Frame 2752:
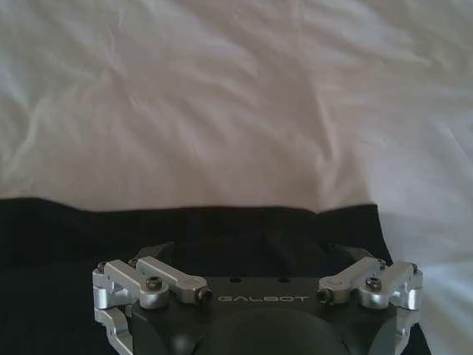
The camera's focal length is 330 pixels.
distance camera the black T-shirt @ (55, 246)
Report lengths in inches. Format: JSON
{"result_in": 9.8}

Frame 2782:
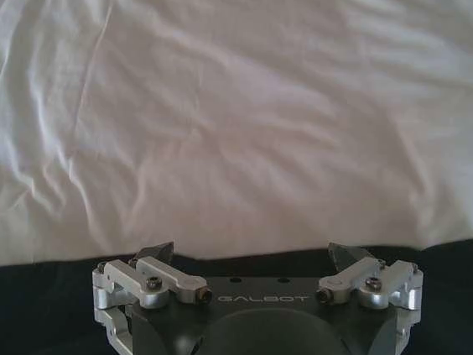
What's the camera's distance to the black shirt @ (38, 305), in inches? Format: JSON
{"result_in": 12.5}

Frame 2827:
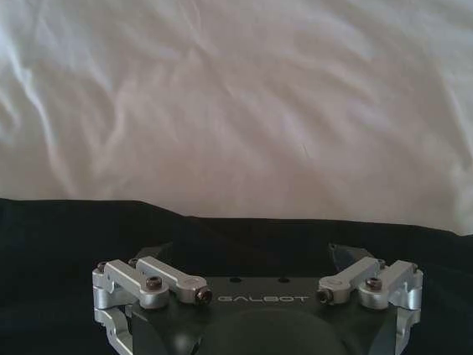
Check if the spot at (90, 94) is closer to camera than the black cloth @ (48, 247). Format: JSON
{"result": false}

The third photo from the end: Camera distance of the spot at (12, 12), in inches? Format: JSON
{"result_in": 16.1}

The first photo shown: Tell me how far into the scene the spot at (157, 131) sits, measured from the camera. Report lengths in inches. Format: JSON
{"result_in": 12.4}

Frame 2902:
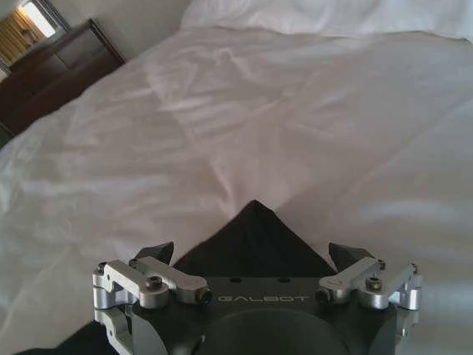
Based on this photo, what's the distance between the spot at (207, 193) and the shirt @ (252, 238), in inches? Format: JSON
{"result_in": 4.7}

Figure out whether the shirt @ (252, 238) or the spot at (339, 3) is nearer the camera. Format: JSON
{"result": "shirt @ (252, 238)"}

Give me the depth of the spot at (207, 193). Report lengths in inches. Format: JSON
{"result_in": 13.9}

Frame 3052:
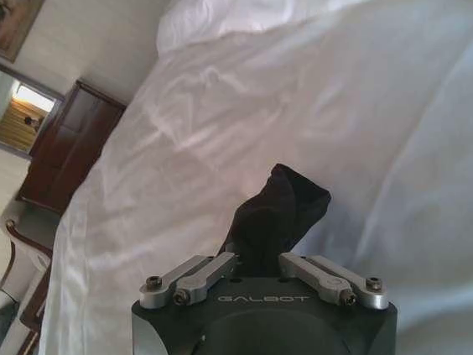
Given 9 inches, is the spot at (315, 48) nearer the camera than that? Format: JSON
{"result": false}

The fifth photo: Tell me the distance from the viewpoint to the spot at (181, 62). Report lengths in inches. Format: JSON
{"result_in": 37.4}

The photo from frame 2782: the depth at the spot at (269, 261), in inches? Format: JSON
{"result_in": 11.5}

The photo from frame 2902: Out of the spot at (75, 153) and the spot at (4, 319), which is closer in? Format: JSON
{"result": "spot at (4, 319)"}

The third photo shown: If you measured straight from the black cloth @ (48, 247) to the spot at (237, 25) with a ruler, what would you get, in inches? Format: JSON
{"result_in": 10.5}

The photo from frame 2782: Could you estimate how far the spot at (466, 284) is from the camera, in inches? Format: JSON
{"result_in": 9.4}

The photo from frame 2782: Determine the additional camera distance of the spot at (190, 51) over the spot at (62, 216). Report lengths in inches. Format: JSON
{"result_in": 4.1}

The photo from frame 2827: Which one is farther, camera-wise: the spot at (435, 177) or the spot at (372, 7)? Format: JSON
{"result": "spot at (372, 7)"}

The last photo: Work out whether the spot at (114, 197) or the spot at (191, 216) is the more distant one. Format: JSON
{"result": "spot at (114, 197)"}

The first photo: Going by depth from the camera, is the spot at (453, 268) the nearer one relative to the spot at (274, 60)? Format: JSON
{"result": true}

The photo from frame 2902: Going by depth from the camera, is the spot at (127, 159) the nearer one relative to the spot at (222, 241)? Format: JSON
{"result": false}

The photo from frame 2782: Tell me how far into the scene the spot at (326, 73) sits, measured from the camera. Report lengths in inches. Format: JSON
{"result_in": 16.0}

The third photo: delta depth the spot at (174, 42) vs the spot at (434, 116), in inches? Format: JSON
{"result_in": 2.7}

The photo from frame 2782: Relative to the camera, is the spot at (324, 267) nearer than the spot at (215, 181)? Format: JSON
{"result": true}

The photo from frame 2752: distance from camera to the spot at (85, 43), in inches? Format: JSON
{"result_in": 15.3}

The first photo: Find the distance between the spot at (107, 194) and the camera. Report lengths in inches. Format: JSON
{"result_in": 11.3}

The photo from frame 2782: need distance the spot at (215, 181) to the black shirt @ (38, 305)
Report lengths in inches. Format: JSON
{"result_in": 8.3}

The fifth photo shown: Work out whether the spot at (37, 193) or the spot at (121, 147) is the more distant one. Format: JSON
{"result": "spot at (37, 193)"}

